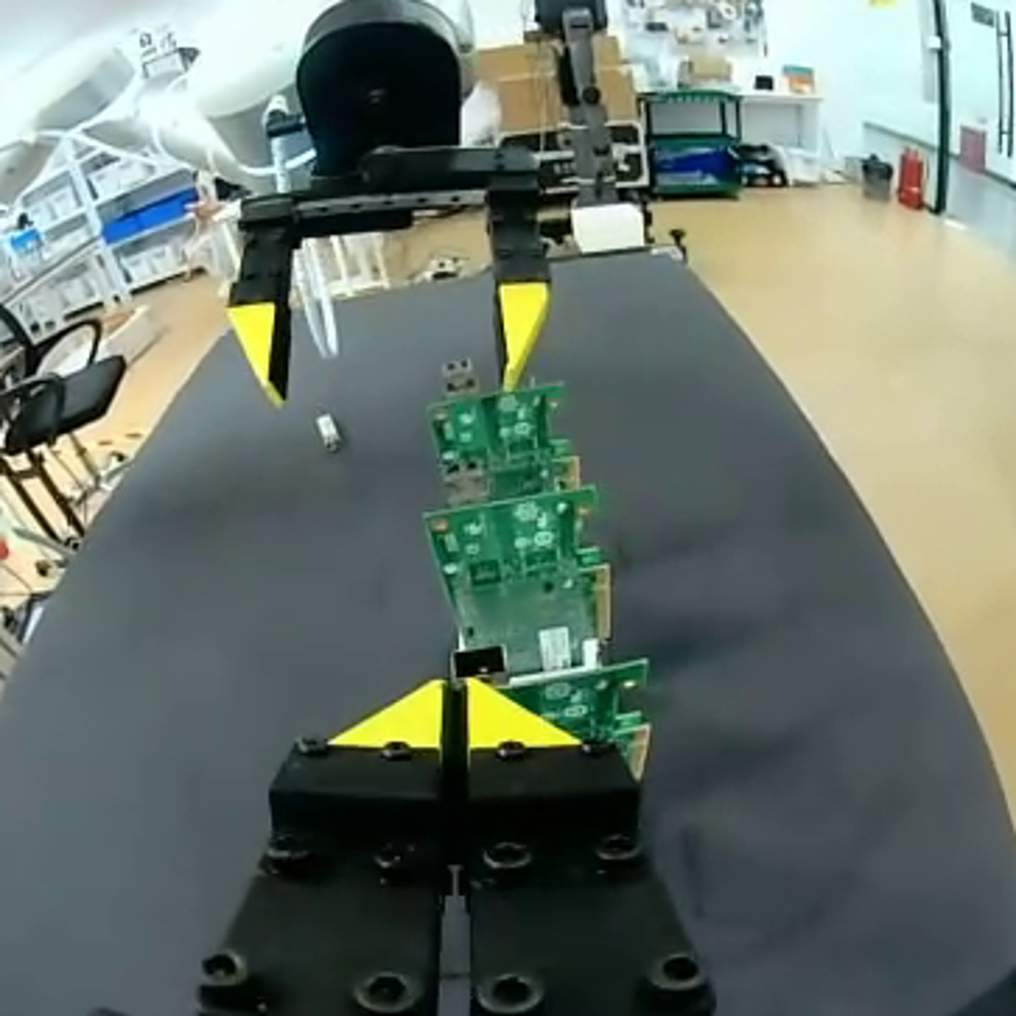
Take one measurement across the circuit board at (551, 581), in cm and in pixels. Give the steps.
Real size ≈ 6.7 cm
Edges: (450, 598), (607, 572)
Size in pixels = √((607 − 450)² + (598 − 572)²) = 159 px
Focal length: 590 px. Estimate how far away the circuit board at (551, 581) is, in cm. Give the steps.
Depth = focal length × real size / size in pixels = 590 × 6.7 / 159 = 24.9 cm
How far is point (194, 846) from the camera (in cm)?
25.6
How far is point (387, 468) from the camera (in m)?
0.495
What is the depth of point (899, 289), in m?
2.053
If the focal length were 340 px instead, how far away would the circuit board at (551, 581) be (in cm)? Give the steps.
Depth = focal length × real size / size in pixels = 340 × 6.7 / 159 = 14.3 cm
